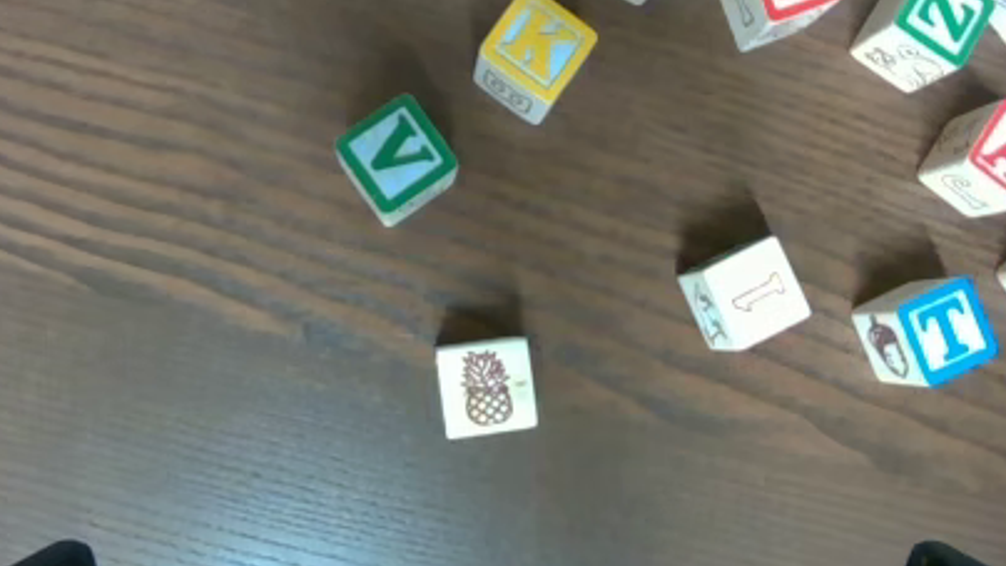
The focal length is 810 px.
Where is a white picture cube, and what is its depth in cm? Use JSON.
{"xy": [743, 290], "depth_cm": 27.4}
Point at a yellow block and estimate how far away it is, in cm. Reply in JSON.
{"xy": [539, 46], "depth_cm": 26.9}
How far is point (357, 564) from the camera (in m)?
0.287
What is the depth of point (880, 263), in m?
0.312
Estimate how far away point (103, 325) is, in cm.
28.2
